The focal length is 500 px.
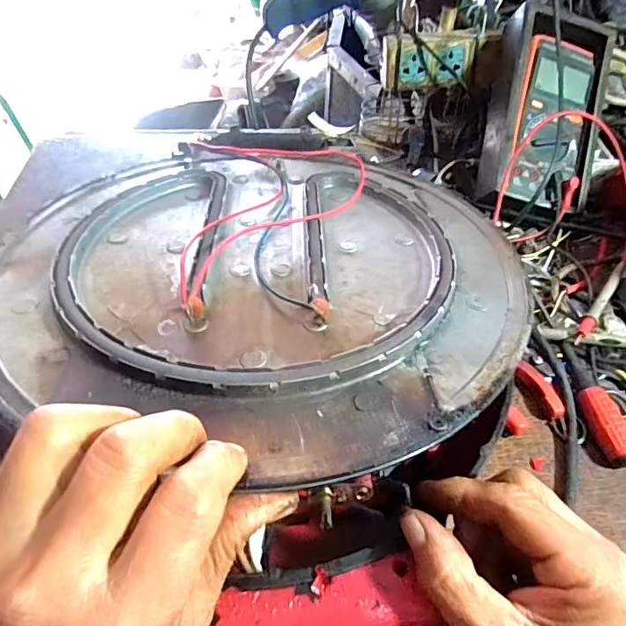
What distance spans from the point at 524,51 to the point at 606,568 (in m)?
0.498

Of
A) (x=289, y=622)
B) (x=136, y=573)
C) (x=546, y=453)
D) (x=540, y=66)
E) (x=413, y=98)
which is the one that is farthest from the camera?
(x=413, y=98)

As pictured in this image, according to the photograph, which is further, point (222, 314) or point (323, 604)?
point (222, 314)

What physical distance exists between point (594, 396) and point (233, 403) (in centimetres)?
28.1

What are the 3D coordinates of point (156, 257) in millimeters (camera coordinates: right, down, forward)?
(-101, -36, 324)

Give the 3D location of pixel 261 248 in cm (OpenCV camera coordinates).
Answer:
(-3.5, -4.4, 33.6)

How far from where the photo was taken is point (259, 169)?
0.436 meters

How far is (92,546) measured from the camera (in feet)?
0.499

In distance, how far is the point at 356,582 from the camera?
0.754ft

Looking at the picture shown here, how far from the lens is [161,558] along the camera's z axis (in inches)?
6.00

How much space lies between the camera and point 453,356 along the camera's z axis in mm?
260

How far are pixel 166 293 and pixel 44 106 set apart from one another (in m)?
2.409

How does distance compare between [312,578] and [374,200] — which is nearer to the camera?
[312,578]

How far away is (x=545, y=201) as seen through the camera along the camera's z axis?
51.4 centimetres

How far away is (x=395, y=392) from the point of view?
23.9 centimetres

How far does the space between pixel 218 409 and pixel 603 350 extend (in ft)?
1.110

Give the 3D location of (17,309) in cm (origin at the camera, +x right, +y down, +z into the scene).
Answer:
(-16.6, -0.2, 28.5)

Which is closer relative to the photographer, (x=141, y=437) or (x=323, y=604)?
(x=141, y=437)

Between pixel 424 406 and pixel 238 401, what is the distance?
87mm

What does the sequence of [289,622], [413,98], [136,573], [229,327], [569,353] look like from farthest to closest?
[413,98], [569,353], [229,327], [289,622], [136,573]

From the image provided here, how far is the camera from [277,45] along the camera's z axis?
6.511ft

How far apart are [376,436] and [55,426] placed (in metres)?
0.126

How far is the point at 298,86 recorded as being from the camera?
184.9 cm
